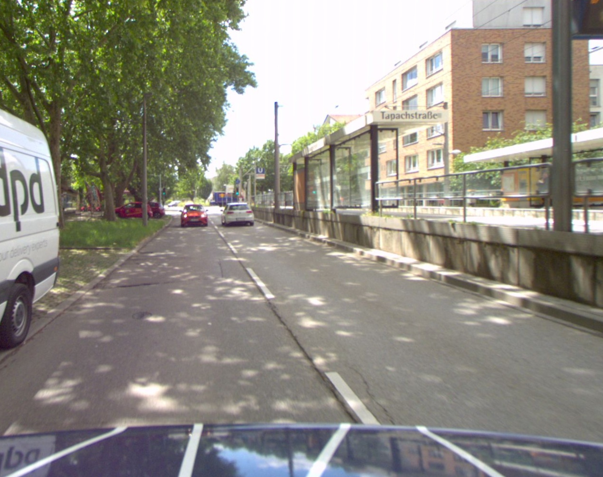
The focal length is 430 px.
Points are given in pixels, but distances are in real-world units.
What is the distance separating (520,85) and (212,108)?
2676cm

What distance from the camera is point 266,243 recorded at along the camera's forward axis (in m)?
16.7

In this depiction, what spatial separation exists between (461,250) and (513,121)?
116 feet

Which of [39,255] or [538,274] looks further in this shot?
[538,274]

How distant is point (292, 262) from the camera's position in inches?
458

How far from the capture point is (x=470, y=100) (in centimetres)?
3868

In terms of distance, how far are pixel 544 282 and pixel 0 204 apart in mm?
6808

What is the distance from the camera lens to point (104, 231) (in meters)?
16.9

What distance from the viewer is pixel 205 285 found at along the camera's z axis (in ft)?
28.2

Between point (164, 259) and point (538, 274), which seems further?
point (164, 259)

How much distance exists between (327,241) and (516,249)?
8.67 meters

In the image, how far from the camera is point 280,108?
2591 centimetres

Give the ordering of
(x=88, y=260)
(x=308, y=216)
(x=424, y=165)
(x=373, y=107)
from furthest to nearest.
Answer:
1. (x=373, y=107)
2. (x=424, y=165)
3. (x=308, y=216)
4. (x=88, y=260)

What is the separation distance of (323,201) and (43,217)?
12.7 meters

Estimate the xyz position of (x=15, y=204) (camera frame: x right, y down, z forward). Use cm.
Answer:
(-310, -35, 412)

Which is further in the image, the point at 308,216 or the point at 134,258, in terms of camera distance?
the point at 308,216

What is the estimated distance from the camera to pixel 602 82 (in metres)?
42.6

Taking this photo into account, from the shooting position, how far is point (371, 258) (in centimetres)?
1157

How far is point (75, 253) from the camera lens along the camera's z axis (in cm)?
1258

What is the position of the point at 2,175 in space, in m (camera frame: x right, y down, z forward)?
(-3.08, -0.63, 3.86)

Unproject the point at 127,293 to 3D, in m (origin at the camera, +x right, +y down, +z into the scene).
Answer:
(-3.28, 1.05, 7.65)

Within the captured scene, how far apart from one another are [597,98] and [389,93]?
16948mm

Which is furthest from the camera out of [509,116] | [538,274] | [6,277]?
[509,116]
